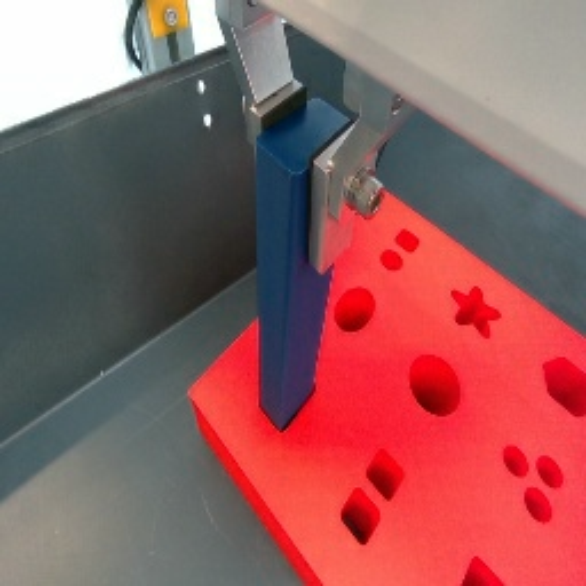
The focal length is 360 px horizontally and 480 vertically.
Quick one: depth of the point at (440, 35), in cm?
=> 6.7 centimetres
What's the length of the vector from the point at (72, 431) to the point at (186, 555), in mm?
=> 117 millimetres
